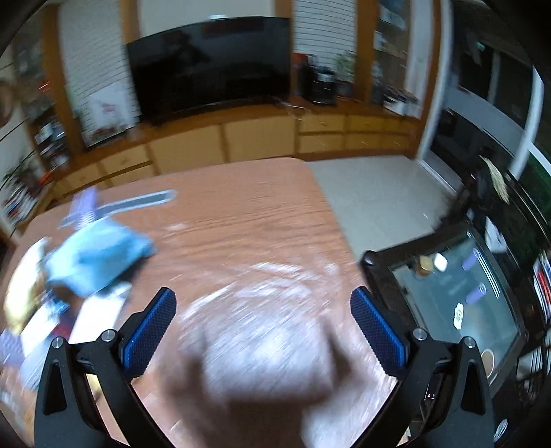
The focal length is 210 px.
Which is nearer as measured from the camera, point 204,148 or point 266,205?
point 266,205

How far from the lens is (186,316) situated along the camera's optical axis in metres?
0.17

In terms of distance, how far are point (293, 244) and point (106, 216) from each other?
28.9cm

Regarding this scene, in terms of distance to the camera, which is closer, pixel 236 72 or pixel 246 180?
pixel 246 180

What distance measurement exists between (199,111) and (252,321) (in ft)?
5.67

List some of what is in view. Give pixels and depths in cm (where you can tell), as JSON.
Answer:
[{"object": "roller", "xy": [90, 207], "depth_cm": 25.6}, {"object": "glass-topped side table", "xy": [458, 296]}, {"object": "plastic sheet", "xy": [262, 303], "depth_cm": 18.0}, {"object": "blue bag", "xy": [100, 255], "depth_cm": 14.7}]

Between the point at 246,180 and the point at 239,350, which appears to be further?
the point at 246,180

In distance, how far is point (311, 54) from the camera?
1364mm

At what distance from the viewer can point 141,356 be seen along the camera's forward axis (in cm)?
6.4

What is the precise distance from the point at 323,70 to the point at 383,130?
0.85 meters

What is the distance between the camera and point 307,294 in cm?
18.3

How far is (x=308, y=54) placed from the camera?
4.432 ft

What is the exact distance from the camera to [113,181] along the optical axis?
1.40 m

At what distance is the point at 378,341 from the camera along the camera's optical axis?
0.07m

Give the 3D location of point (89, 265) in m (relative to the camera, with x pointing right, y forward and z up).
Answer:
(-0.157, 0.138, -0.030)

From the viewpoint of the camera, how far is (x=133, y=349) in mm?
60

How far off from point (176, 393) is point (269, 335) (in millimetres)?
96

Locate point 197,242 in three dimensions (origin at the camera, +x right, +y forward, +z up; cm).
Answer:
(-7.7, 22.8, -1.1)
